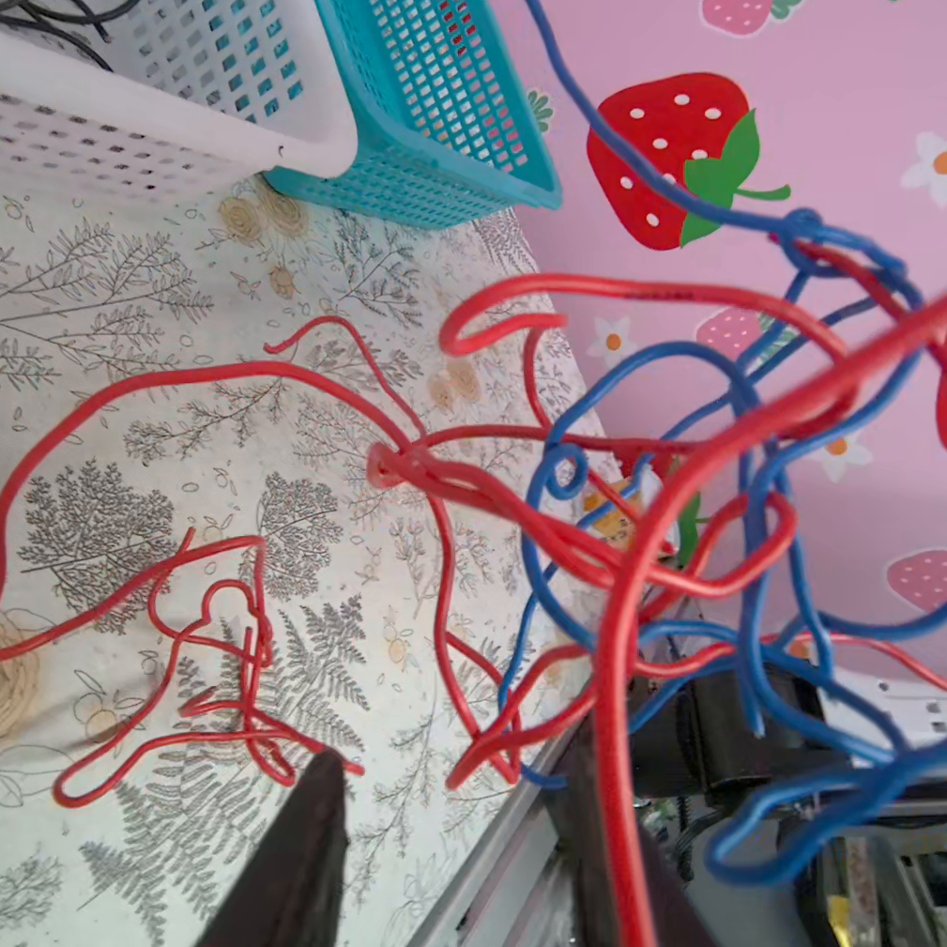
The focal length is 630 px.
In the gripper's frame of reference, is the white basket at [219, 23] up or down from the jaws' axis, and how much?
=> A correction of 11.3 centimeters up.
So is the white basket left of the fingers, or right of them?
=> Looks like left.
Estimate depth: the white basket.
=> Around 31.2 centimeters.
